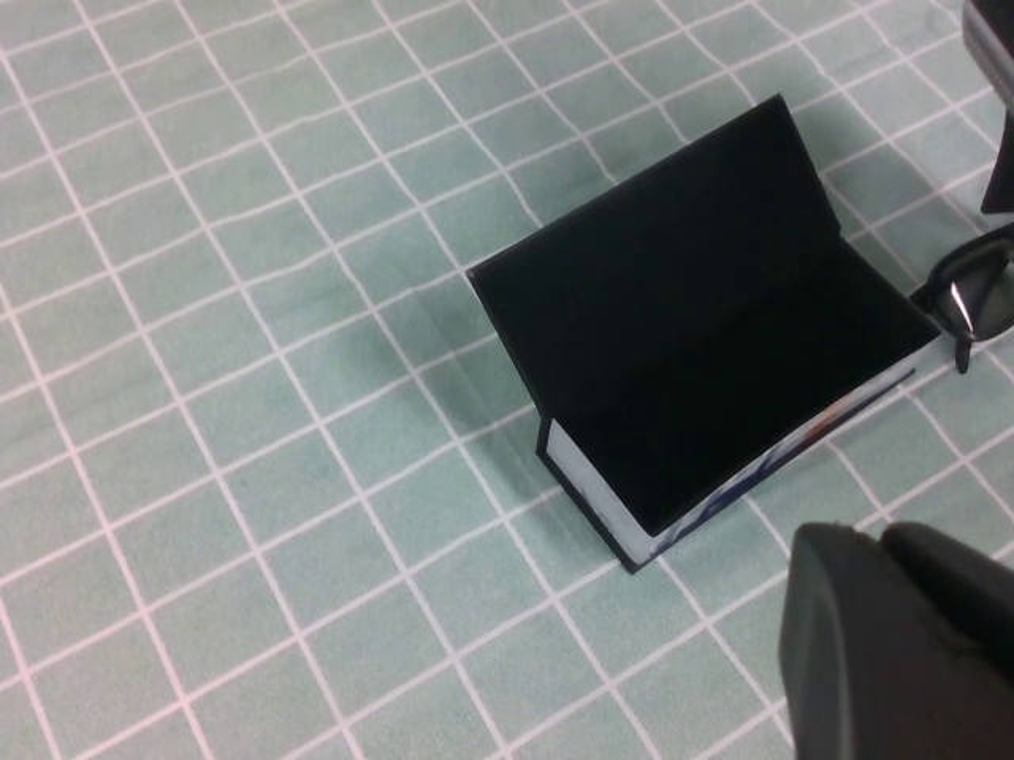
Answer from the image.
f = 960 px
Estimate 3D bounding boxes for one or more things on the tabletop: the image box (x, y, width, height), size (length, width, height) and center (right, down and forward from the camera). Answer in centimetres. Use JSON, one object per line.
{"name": "open black box", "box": [469, 97, 469, 475], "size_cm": [16.4, 12.2, 7.1], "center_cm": [8.4, -2.0, 40.9]}

